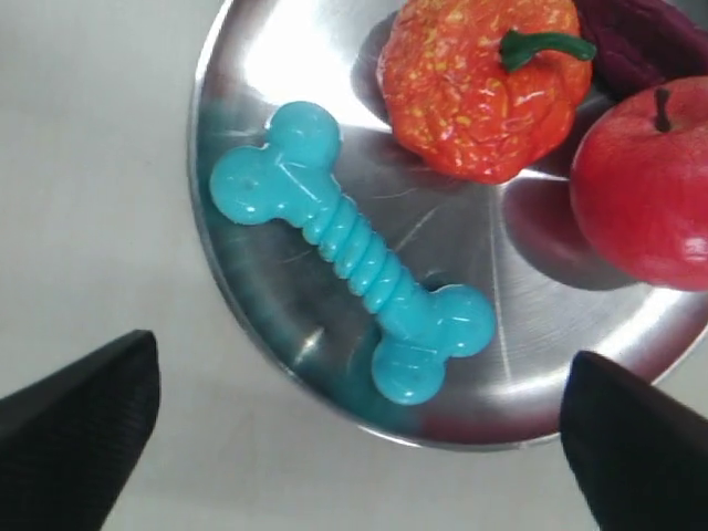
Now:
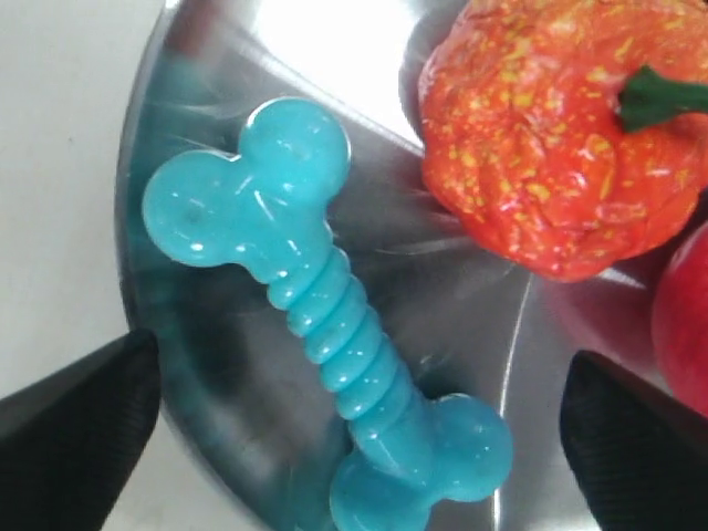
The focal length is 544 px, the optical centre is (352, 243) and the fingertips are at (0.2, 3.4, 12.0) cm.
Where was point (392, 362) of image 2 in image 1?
[396, 265]
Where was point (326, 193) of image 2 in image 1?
[330, 158]
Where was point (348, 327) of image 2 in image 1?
[361, 246]
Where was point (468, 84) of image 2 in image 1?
[406, 64]
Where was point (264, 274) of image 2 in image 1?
[298, 220]
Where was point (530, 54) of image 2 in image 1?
[438, 38]
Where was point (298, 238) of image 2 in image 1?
[316, 191]
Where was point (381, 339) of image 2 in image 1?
[386, 251]
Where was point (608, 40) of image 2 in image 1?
[484, 19]
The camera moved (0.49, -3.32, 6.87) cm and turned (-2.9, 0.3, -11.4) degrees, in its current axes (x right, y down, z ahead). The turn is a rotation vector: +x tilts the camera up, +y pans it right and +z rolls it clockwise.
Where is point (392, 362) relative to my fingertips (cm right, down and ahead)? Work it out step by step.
Same point in image 1: (396, 265)
Lens distortion: small
With the camera's turn undone = (396, 265) rotated by (2.9, -0.3, 11.4) degrees = (391, 246)
Shift in y = 246 - 362 = -116 px
Pixels from centre = 246 - 243 = 3 px
Depth = (focal length * move down - pixels from centre * move ahead) / shift = (544 * (-3.32) - 3 * 6.87) / (-116) = (-1806.08 - 20.61) / (-116) = -1826.69 / (-116) = 15.7 cm
Right of the camera = (x - centre x) * depth / focal length = (392 - 352) * 15.7 / 544 = 1.2 cm
Down from the camera = (y - centre y) * depth / focal length = (362 - 243) * 15.7 / 544 = 3.4 cm
From the fingertips = (right, down, depth) - fingertips = (1.2, 3.4, 15.7) - (0.2, 3.4, 12.0) = (1.0, 0.0, 3.7) cm
Is that point where the fingertips would close? no
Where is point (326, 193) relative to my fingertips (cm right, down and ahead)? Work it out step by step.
Same point in image 1: (330, 158)
Lens distortion: small
With the camera's turn undone = (330, 158) rotated by (2.9, -0.3, 11.4) degrees = (347, 127)
Shift in y = 127 - 193 = -66 px
Pixels from centre = 127 - 243 = -116 px
Depth = (focal length * move down - pixels from centre * move ahead) / shift = (544 * (-3.32) - (-116) * 6.87) / (-66) = (-1806.08 - (-796.92)) / (-66) = -1009.16 / (-66) = 15.3 cm
Right of the camera = (x - centre x) * depth / focal length = (326 - 352) * 15.3 / 544 = -0.7 cm
Down from the camera = (y - centre y) * depth / focal length = (193 - 243) * 15.3 / 544 = -1.4 cm
From the fingertips = (right, down, depth) - fingertips = (-0.7, -1.4, 15.3) - (0.2, 3.4, 12.0) = (-0.9, -4.8, 3.3) cm
Is that point where the fingertips would close? no
